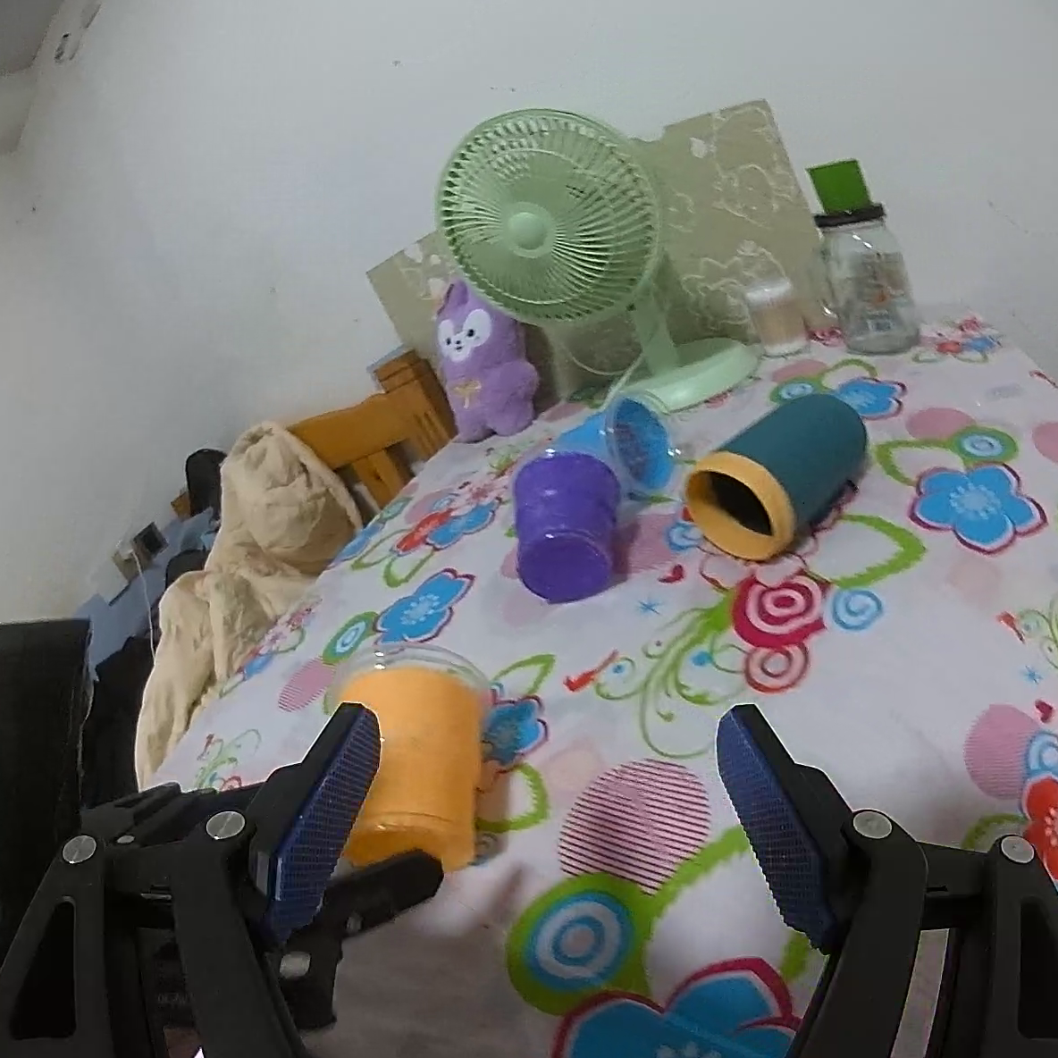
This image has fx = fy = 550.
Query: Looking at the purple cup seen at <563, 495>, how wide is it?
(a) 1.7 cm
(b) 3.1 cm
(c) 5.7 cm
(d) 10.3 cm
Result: (c) 5.7 cm
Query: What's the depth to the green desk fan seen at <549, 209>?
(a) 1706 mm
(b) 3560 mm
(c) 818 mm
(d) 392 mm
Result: (d) 392 mm
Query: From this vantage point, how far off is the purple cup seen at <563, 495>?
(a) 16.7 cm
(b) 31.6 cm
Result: (b) 31.6 cm
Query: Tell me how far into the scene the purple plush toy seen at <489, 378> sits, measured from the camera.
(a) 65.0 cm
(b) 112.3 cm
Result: (a) 65.0 cm
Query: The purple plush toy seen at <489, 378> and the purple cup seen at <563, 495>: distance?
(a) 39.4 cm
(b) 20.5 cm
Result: (a) 39.4 cm
